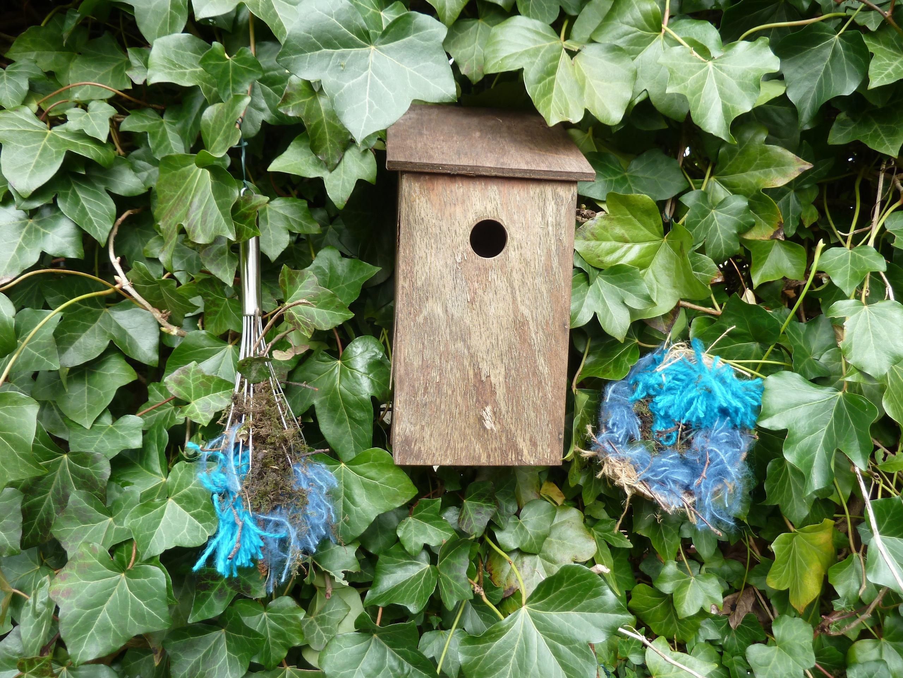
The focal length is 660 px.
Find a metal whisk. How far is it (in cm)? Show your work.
Location: (238, 460)
Endpoints: (244, 189), (271, 590)
Apparent size = sqrt((271 - 244)**2 + (590 - 189)**2) = 402 px
Actual size ~ 28.8 cm
Distance from the camera = focal length * actual size / apparent size = 660 * 28.8 / 402 = 47.3 cm
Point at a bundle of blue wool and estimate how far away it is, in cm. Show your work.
Location: (680, 433)
Endpoints: (649, 354), (716, 531)
Apparent size = sqrt((716 - 649)**2 + (531 - 354)**2) = 189 px
Actual size ~ 15.2 cm
Distance from the camera = focal length * actual size / apparent size = 660 * 15.2 / 189 = 53.1 cm
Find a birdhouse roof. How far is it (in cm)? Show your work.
Location: (483, 144)
Endpoints: (387, 135), (582, 155)
Apparent size = sqrt((582 - 387)**2 + (155 - 135)**2) = 196 px
Actual size ~ 14.5 cm
Distance from the camera = focal length * actual size / apparent size = 660 * 14.5 / 196 = 48.8 cm
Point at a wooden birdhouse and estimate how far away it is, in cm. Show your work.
Location: (483, 285)
Endpoints: (478, 464), (486, 111)
Apparent size = sqrt((486 - 478)**2 + (464 - 111)**2) = 353 px
Actual size ~ 25.7 cm
Distance from the camera = focal length * actual size / apparent size = 660 * 25.7 / 353 = 48.1 cm
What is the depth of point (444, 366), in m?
0.481
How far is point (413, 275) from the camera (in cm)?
47.2
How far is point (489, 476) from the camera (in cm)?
59.5
